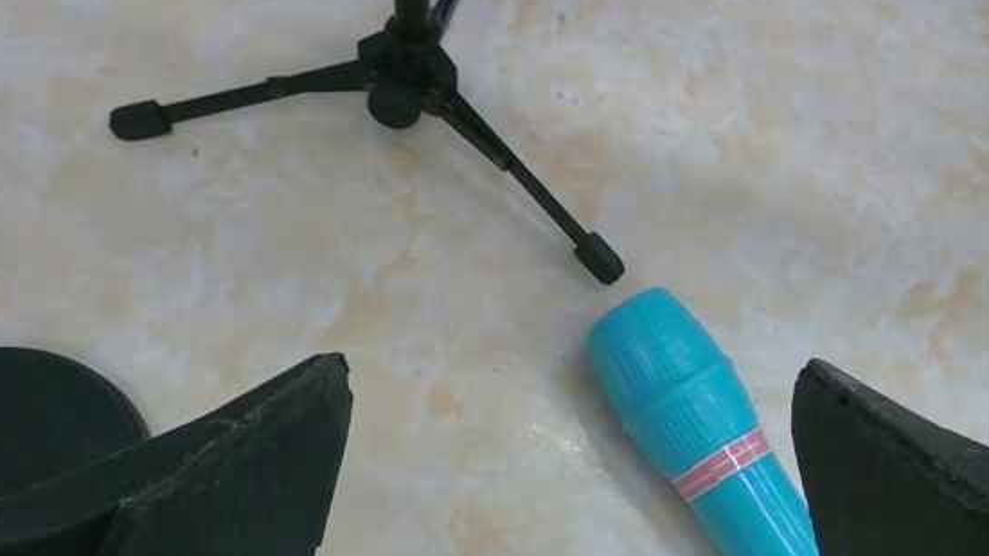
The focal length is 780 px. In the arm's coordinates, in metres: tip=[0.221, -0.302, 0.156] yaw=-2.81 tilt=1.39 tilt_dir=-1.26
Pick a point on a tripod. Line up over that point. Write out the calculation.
Tripod: at (400, 71)
Spot straight below the gripper: (513, 538)
Gap right in the picture ~ -0.055 m
Gap up in the picture ~ 0.173 m
Picture right, in the arm's axes = (cos(yaw), sin(yaw)) = (cos(-2.81), sin(-2.81)) = (-0.946, -0.326)
Picture up, in the arm's axes = (-sin(yaw), cos(yaw)) = (0.326, -0.946)
Move = gap right * picture right + gap up * picture up = -0.055 * (-0.946, -0.326) + 0.173 * (0.326, -0.946) = (0.108, -0.146) m
New position = tip + move = (0.221, -0.302) + (0.108, -0.146) = (0.329, -0.448) m
Distance to move = sqrt(0.108**2 + (-0.146)**2) = 0.182 m
Lined up before the move (within 0.02 m)? 0.182 >= 0.02, so no
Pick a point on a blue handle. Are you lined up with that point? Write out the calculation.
Blue handle: at (675, 387)
Spot straight below the gripper: (513, 538)
Gap right in the picture ~ 0.051 m
Gap up in the picture ~ 0.042 m
Picture right, in the arm's axes = (cos(yaw), sin(yaw)) = (cos(-2.81), sin(-2.81)) = (-0.946, -0.326)
Picture up, in the arm's axes = (-sin(yaw), cos(yaw)) = (0.326, -0.946)
Move = gap right * picture right + gap up * picture up = 0.051 * (-0.946, -0.326) + 0.042 * (0.326, -0.946) = (-0.035, -0.056) m
New position = tip + move = (0.221, -0.302) + (-0.035, -0.056) = (0.186, -0.358) m
Distance to move = sqrt((-0.035)**2 + (-0.056)**2) = 0.066 m
Lined up (within 0.02 m)? 0.066 >= 0.02, so no
